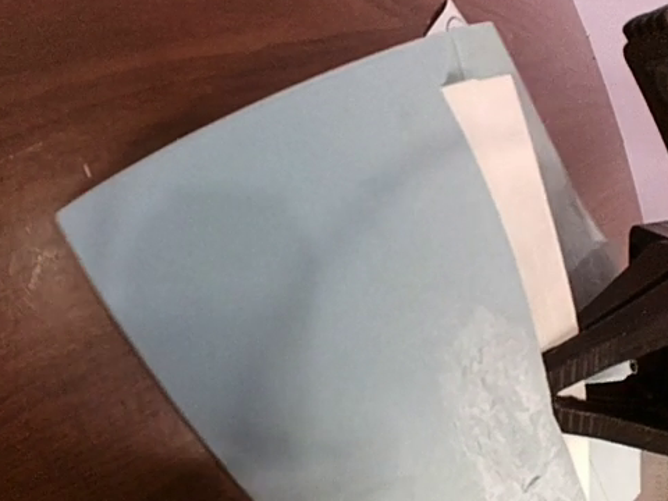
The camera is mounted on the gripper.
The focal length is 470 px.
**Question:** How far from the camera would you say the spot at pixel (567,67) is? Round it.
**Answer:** 38 cm.

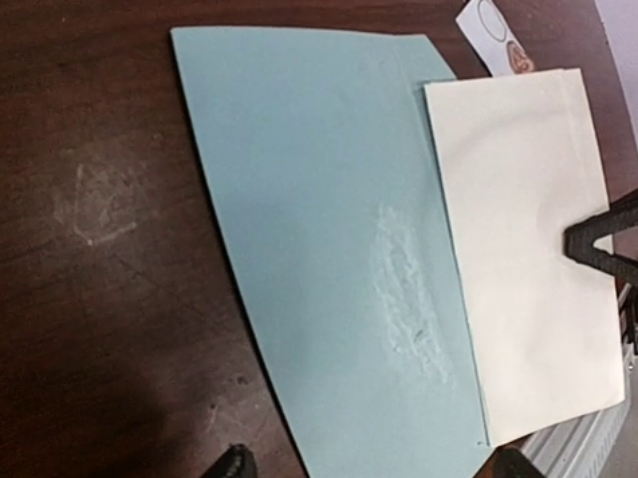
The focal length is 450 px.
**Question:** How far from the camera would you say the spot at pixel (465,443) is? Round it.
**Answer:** 20 cm.

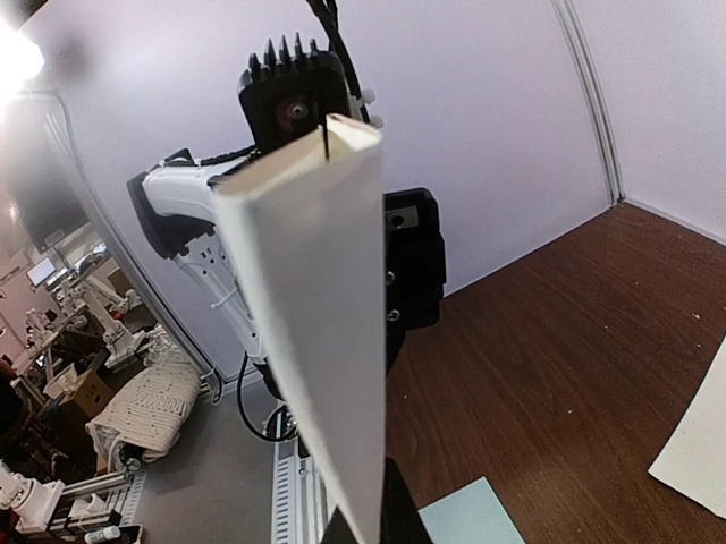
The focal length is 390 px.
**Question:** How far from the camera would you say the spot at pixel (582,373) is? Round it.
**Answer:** 44 cm.

